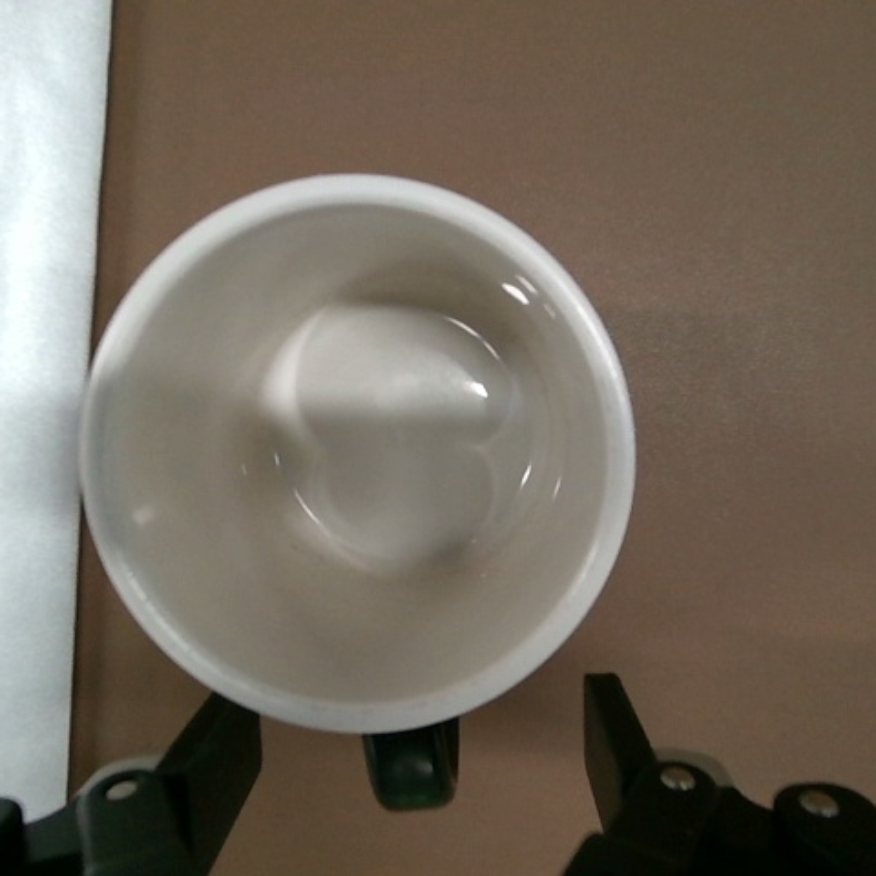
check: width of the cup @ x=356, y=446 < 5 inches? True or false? True.
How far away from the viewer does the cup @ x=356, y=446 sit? The camera is 202 millimetres from the cup @ x=356, y=446.
